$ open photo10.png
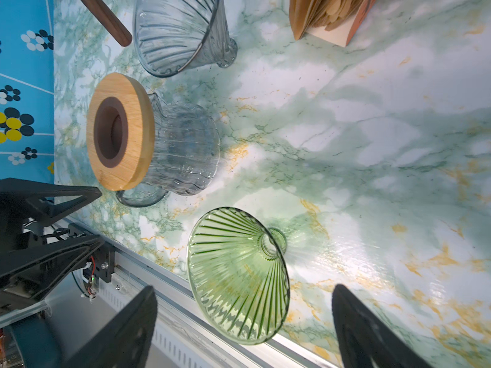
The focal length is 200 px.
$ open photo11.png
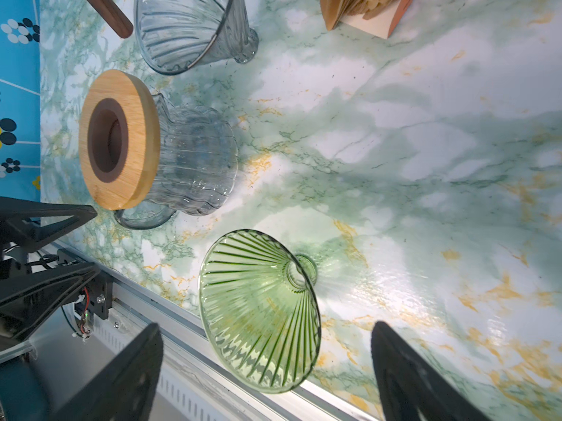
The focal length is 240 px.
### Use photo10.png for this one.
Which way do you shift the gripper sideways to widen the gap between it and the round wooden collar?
Right

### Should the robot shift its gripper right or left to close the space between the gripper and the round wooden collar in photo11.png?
Left

